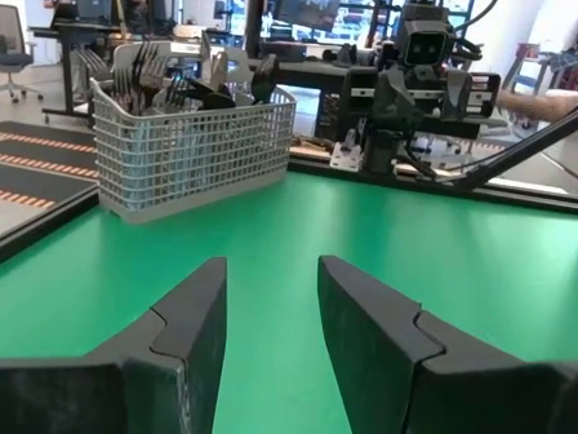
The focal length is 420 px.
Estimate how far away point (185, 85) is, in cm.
53.5
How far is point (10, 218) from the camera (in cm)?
220.4
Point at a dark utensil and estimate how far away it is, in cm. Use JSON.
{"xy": [266, 74], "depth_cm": 61.4}
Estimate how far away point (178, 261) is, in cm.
43.1
